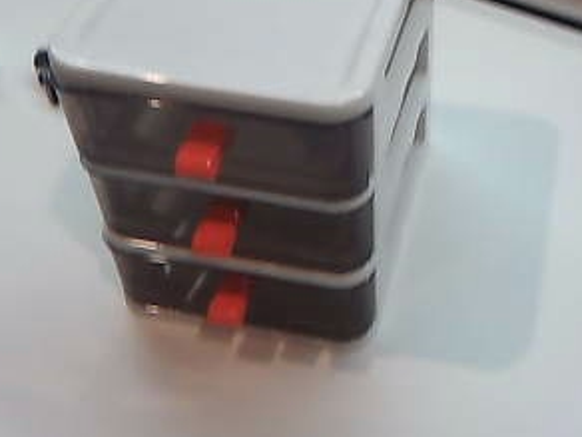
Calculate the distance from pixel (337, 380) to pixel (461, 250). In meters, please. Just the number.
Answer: 0.103
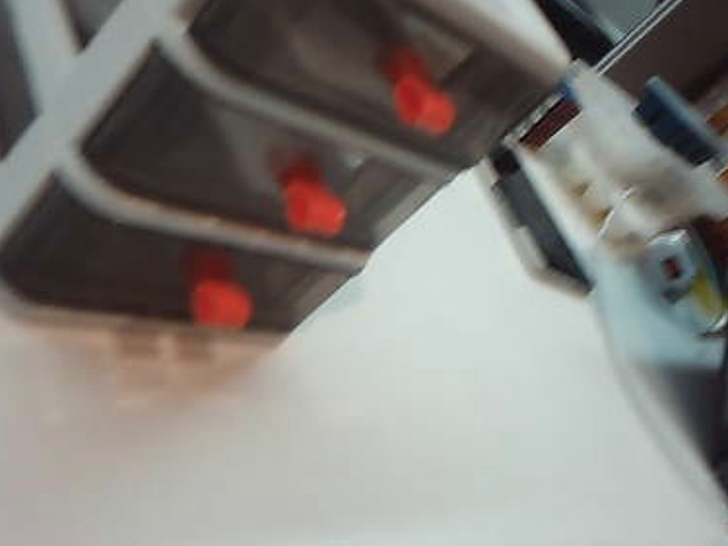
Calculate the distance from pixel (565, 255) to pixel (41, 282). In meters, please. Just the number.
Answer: 0.459
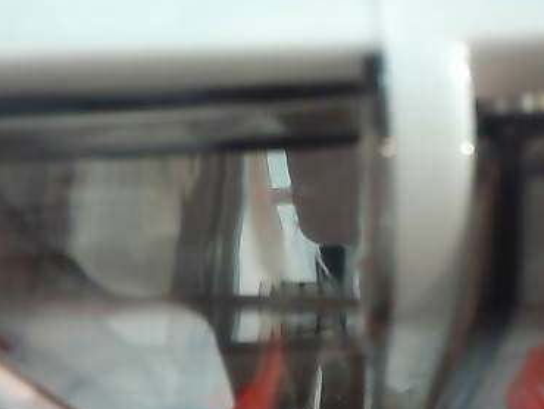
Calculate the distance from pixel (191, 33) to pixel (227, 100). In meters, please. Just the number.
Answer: 0.008
